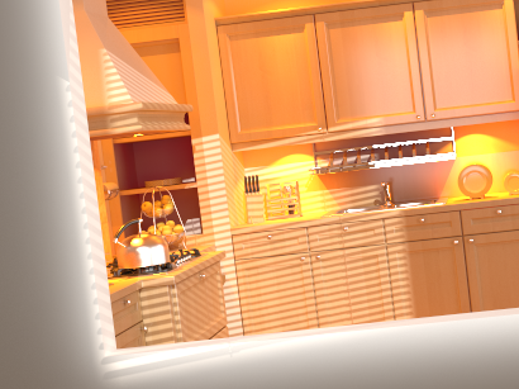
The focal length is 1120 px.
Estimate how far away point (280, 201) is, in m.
6.931
